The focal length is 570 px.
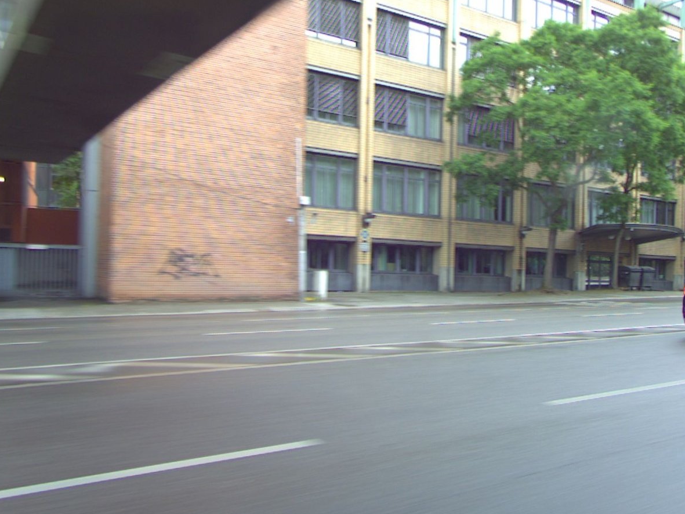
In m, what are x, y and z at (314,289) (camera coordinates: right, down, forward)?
(-1.20, 1.29, 23.57)

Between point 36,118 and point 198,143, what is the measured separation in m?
7.99

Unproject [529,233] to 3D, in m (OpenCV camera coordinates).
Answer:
(12.02, -1.46, 37.40)

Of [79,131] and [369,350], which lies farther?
[79,131]

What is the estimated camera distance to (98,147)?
22.1m

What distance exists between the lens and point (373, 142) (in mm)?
30901

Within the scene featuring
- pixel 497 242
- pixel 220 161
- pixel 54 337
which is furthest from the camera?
pixel 497 242

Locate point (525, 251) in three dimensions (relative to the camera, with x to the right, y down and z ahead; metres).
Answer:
(13.64, -0.40, 43.43)

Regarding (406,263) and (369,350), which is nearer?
(369,350)

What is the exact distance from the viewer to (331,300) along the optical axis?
21616 mm

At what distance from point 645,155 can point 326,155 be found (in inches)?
621

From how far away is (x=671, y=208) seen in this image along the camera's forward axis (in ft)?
151

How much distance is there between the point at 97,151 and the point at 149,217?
4394 millimetres

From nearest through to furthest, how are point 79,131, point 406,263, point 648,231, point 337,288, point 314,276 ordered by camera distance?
point 79,131
point 314,276
point 337,288
point 406,263
point 648,231

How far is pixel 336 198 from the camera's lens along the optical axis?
3003cm

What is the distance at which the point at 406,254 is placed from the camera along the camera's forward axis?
33.3 m

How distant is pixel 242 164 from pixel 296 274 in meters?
4.72

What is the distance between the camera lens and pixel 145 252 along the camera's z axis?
19.9 meters

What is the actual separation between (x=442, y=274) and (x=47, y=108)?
80.5ft

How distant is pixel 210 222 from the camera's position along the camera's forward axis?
21247mm

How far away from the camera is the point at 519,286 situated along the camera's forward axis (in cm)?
3145

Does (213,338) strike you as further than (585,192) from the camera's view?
No

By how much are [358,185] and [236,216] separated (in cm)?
996
